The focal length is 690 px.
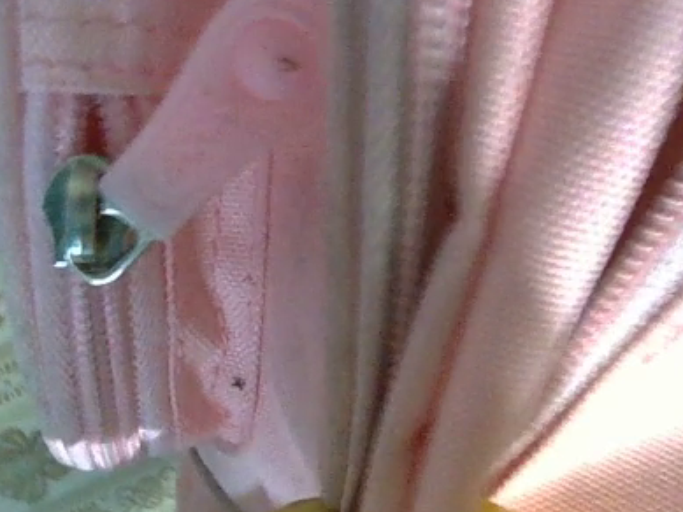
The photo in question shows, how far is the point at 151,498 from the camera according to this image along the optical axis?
620 mm

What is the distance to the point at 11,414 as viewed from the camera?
0.591 m

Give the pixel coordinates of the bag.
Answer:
[647, 199]

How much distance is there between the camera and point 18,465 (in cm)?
59.0

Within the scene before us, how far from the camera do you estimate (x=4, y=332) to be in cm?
59.3

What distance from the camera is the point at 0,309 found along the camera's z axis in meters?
0.592
